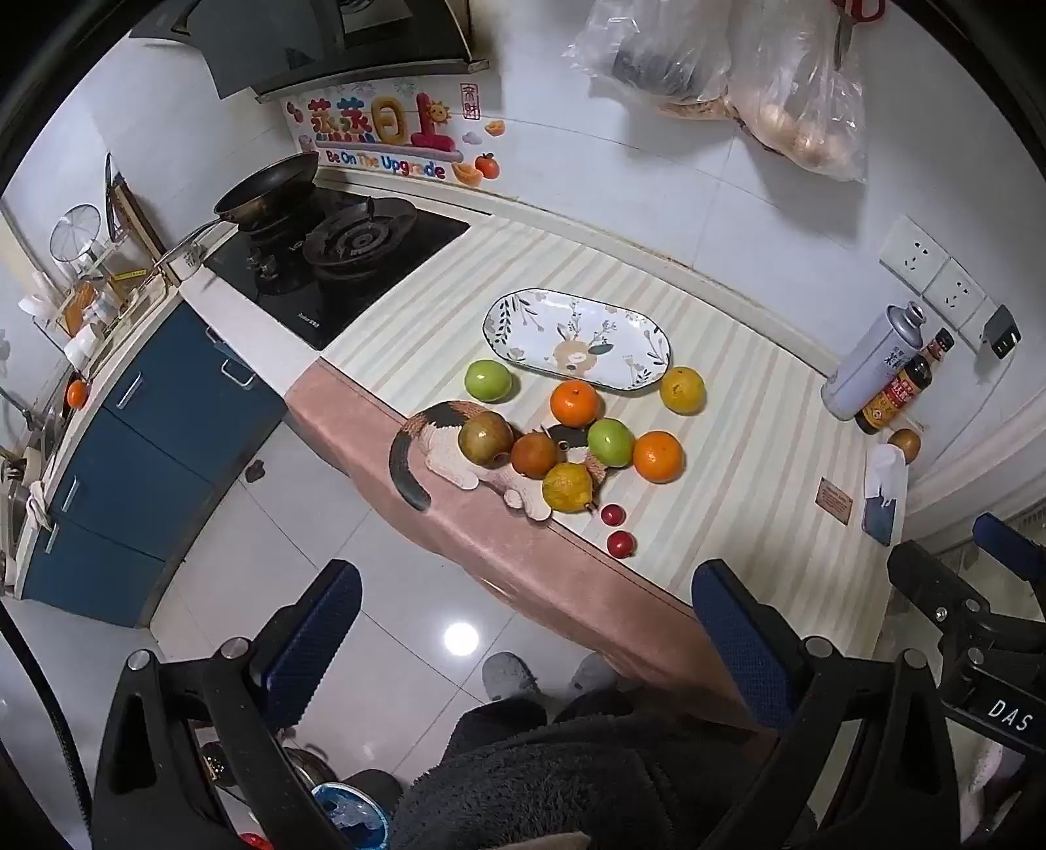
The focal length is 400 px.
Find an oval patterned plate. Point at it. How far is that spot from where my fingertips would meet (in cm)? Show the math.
Where the fingertips would meet: pixel (525, 548), depth ≈ 13.1 cm
Oval patterned plate: pixel (576, 339), depth ≈ 59.2 cm
Ahead = object depth - fingertip depth = 59.2 - 13.1 = 46.1 cm
Right of the fingertips ≈ 7.7 cm
Down from the fingertips ≈ -19.4 cm
Distance = sqrt(ahead^2 + right^2 + down^2) = sqrt(46.1^2 + 7.7^2 + (-19.4)^2) = 50.6 cm
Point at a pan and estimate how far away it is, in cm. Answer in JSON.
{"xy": [274, 190], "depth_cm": 66.6}
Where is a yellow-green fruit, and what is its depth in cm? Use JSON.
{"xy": [567, 486], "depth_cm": 44.2}
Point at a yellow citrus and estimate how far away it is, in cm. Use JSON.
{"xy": [682, 390], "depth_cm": 49.5}
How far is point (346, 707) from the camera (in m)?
0.992
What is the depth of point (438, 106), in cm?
57.8
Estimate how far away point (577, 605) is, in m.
0.431
